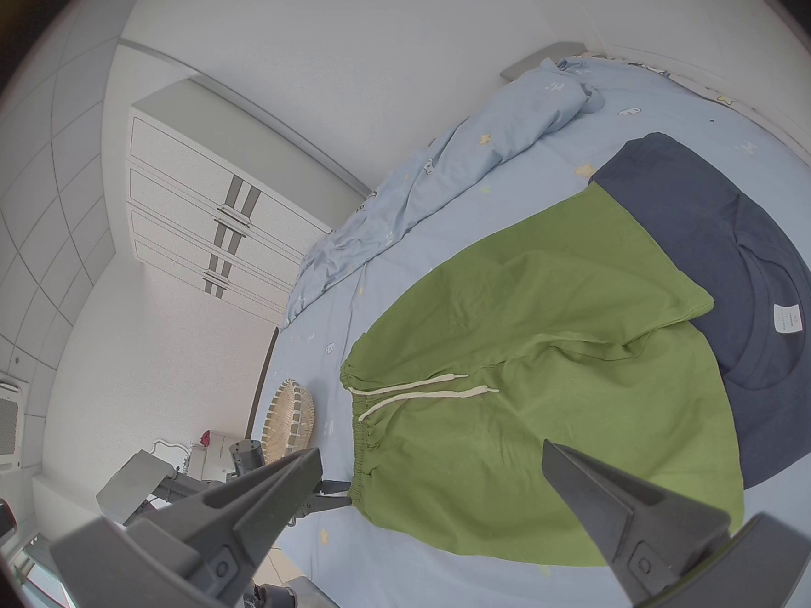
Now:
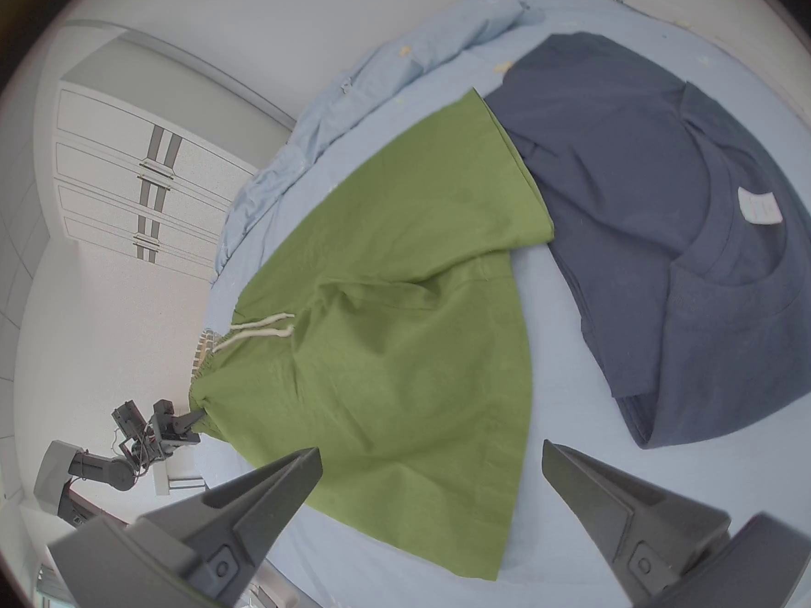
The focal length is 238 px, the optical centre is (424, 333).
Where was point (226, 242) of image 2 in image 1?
[303, 295]
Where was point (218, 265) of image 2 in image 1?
[290, 314]
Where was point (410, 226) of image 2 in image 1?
[526, 327]
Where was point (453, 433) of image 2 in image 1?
hidden
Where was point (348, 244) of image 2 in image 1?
[464, 332]
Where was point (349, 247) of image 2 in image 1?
[465, 336]
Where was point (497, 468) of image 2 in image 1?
hidden
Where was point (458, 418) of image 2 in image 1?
hidden
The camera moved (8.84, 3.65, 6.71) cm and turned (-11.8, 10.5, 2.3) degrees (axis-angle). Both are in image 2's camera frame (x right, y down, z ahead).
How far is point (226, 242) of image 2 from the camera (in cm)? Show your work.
In image 1: (303, 295)
Lens distortion: too large to triangulate
Depth ~ 78.5 cm
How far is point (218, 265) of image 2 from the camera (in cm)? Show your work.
In image 1: (290, 314)
Lens distortion: too large to triangulate
Depth ~ 89.8 cm
